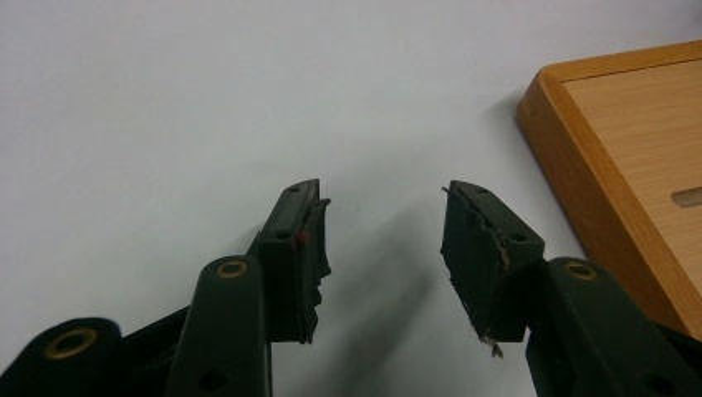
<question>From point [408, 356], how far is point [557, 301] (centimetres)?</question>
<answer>5.5 cm.</answer>
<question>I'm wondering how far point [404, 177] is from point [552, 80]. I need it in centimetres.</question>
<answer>6.1 cm.</answer>
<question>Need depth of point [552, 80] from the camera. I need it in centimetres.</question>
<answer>12.4 cm.</answer>
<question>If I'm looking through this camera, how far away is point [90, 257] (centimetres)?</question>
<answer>11.9 cm.</answer>
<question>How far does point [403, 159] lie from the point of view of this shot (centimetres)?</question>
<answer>13.6 cm.</answer>
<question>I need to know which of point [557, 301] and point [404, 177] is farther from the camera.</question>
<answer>Point [404, 177].</answer>
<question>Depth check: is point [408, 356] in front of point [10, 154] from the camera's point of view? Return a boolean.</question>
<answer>True</answer>
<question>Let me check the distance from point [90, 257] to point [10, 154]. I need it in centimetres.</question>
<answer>6.2 cm.</answer>
